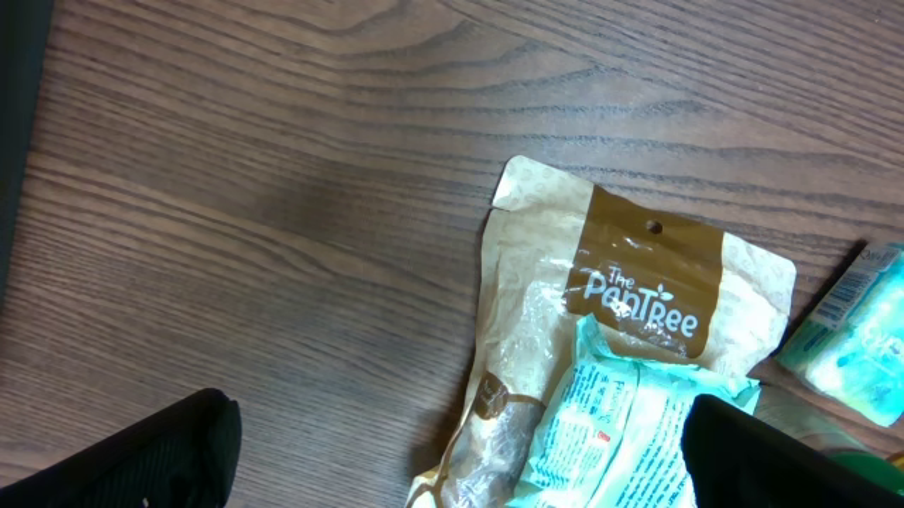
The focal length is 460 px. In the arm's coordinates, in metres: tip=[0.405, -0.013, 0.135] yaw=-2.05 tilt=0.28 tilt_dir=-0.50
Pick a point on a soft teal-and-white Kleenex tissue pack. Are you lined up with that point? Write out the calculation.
Soft teal-and-white Kleenex tissue pack: at (842, 353)
Spot straight below the gripper: (450, 273)
Gap right in the image ≈ 0.183 m
Gap up in the image ≈ -0.031 m
Image right, in the arm's axes = (cos(yaw), sin(yaw)) = (cos(-2.05), sin(-2.05)) = (-0.461, -0.887)
Image up, in the arm's axes = (-sin(yaw), cos(yaw)) = (0.887, -0.461)
Move = gap right × image right + gap up × image up = 0.183 × (-0.461, -0.887) + (-0.031) × (0.887, -0.461) = (-0.112, -0.148) m
Goal = tip + move = (0.405, -0.013) + (-0.112, -0.148) = (0.293, -0.161) m
Distance to move = √((-0.112)² + (-0.148)²) = 0.186 m
Lined up (within 0.02 m)? 0.186 ≥ 0.02, so no
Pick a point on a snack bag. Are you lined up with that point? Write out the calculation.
Snack bag: at (682, 289)
Spot straight below the gripper: (450, 273)
Gap right in the image ≈ 0.107 m
Gap up in the image ≈ -0.002 m
Image right, in the arm's axes = (cos(yaw), sin(yaw)) = (cos(-2.05), sin(-2.05)) = (-0.461, -0.887)
Image up, in the arm's axes = (-sin(yaw), cos(yaw)) = (0.887, -0.461)
Move = gap right × image right + gap up × image up = 0.107 × (-0.461, -0.887) + (-0.002) × (0.887, -0.461) = (-0.051, -0.094) m
Goal = tip + move = (0.405, -0.013) + (-0.051, -0.094) = (0.354, -0.107) m
Distance to move = √((-0.051)² + (-0.094)²) = 0.107 m
Lined up (within 0.02 m)? 0.107 ≥ 0.02, so no
